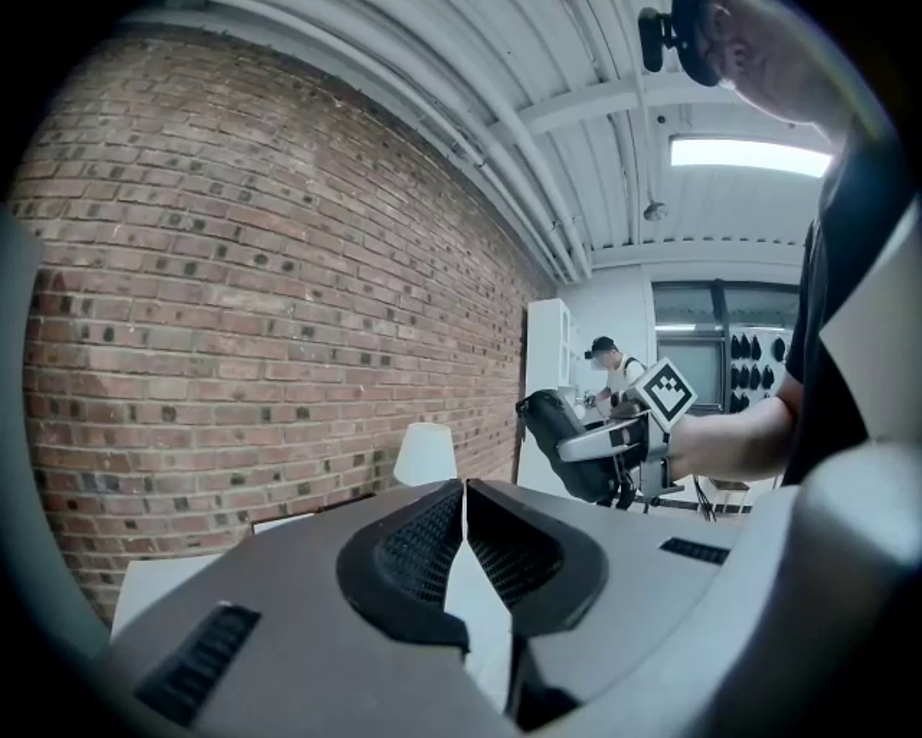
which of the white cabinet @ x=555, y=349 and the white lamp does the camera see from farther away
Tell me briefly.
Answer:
The white cabinet, by depth.
